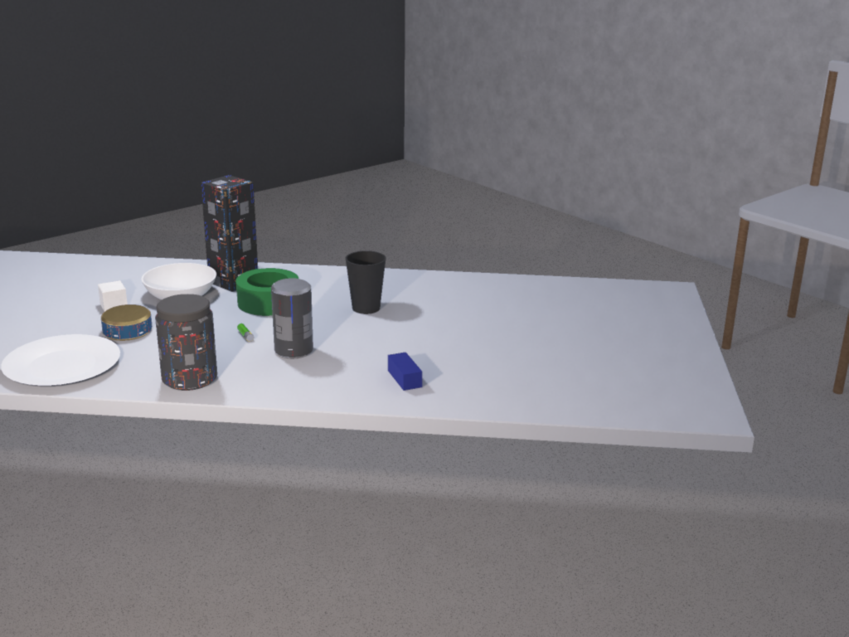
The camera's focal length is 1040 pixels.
- 3D distance between the block at pixel column 405, row 371 and the can at pixel column 292, row 318: 21 cm
- camera depth of the cup at pixel column 366, row 280: 188 cm
- nearer of the can at pixel column 292, row 318 and the point at column 638, row 519: the can at pixel column 292, row 318
- d_depth(the point at column 152, row 300, the block at pixel column 405, row 371): 31 cm
- the point at column 268, row 310 distance from lens: 190 cm
- depth at the bowl at pixel column 178, row 279: 202 cm
